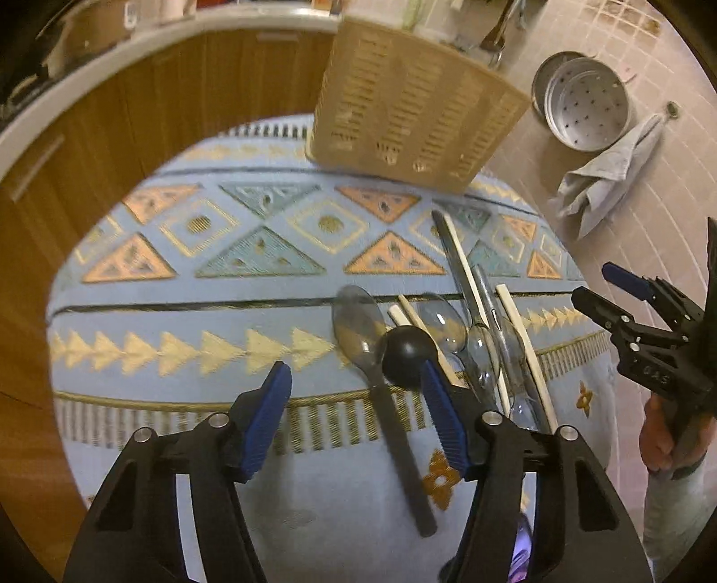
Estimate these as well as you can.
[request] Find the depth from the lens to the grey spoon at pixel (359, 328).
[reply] Roughly 6.8 inches.
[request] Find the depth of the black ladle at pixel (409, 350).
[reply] Roughly 6.3 inches.
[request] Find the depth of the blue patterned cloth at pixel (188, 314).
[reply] Roughly 5.7 inches.
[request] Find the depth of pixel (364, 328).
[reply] Roughly 6.9 inches.
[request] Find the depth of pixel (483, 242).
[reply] Roughly 10.2 inches.
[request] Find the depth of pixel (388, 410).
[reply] Roughly 6.1 inches.
